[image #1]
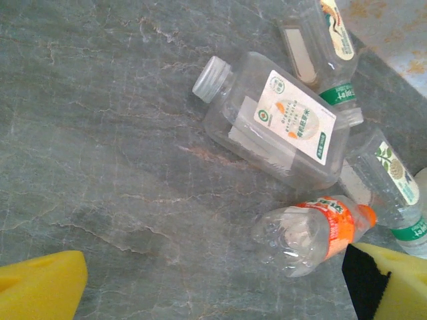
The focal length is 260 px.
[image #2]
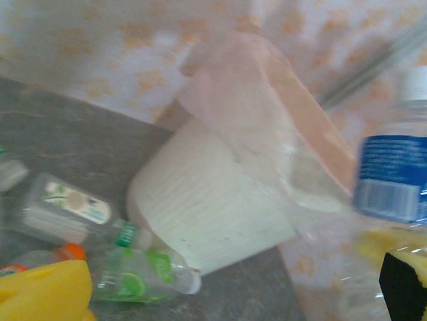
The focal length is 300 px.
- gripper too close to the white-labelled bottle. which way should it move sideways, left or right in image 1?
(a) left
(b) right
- (a) left
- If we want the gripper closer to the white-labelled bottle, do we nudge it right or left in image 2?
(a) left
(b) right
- (a) left
